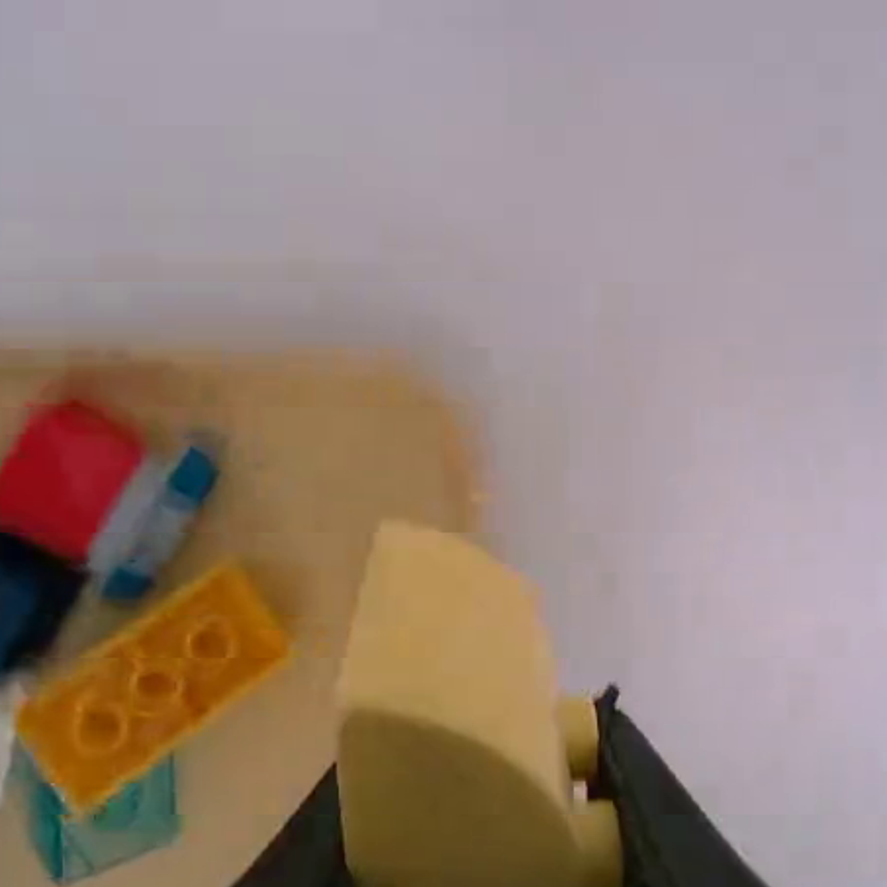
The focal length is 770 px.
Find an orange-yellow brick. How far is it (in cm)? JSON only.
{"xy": [151, 686], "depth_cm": 19.7}
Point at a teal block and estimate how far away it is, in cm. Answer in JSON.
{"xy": [110, 817], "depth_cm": 21.5}
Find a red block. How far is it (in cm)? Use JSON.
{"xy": [61, 476], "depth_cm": 19.4}
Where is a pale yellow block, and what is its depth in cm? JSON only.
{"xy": [445, 745], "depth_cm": 6.3}
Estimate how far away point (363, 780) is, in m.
0.064
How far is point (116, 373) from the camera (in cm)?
21.8
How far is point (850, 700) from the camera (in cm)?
19.9
